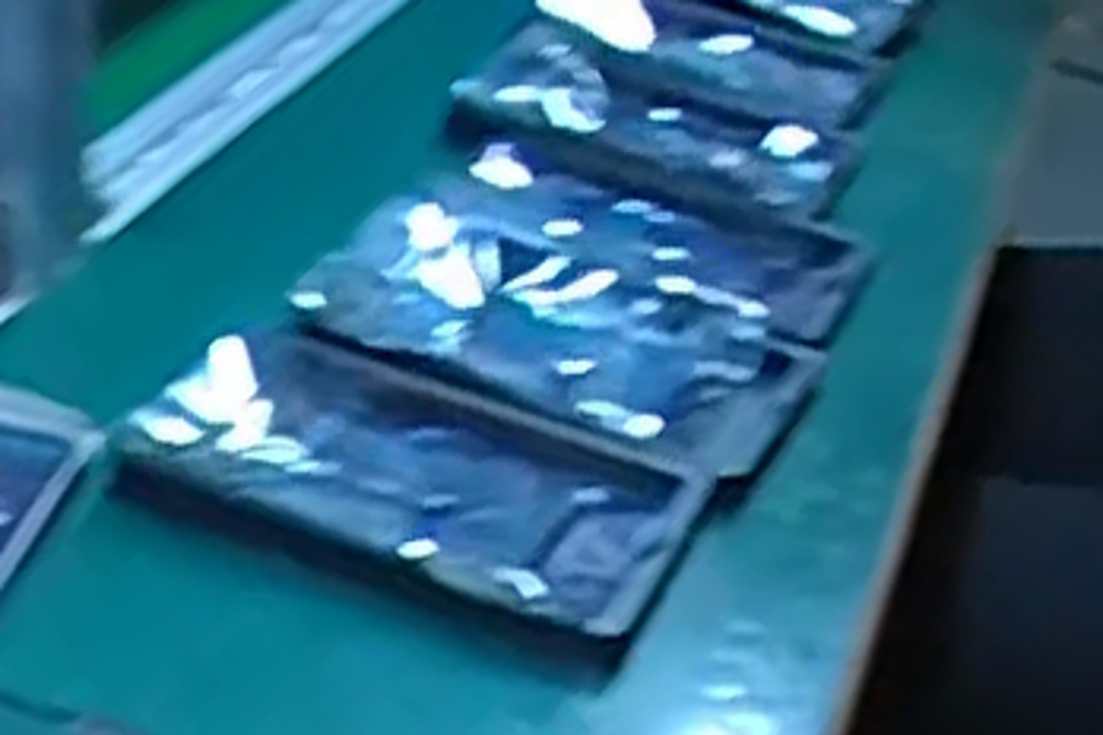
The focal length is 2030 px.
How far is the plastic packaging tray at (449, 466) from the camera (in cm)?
62.3
